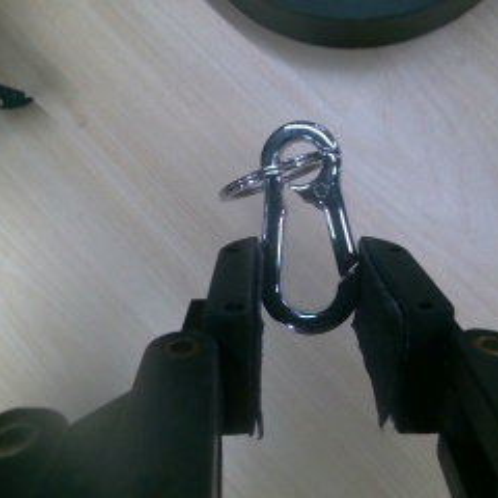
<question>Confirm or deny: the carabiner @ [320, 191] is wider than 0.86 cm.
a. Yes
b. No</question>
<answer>a. Yes</answer>
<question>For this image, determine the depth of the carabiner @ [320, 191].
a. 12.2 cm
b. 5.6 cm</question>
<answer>a. 12.2 cm</answer>
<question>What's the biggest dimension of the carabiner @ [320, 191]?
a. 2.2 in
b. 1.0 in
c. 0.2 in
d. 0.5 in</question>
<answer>a. 2.2 in</answer>
